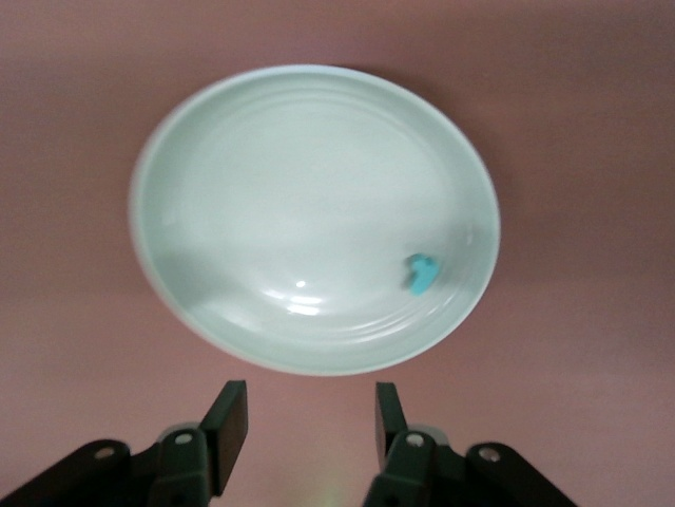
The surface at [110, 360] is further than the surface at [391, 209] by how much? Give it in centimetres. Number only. 9.9
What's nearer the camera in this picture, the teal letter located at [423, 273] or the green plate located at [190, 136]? green plate
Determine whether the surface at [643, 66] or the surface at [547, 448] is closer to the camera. surface at [643, 66]
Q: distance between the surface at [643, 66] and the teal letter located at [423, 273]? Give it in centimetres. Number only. 14.7
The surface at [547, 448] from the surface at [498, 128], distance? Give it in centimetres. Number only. 30.6
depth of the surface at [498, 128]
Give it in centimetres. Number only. 20.8
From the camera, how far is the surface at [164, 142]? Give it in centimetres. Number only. 21.3
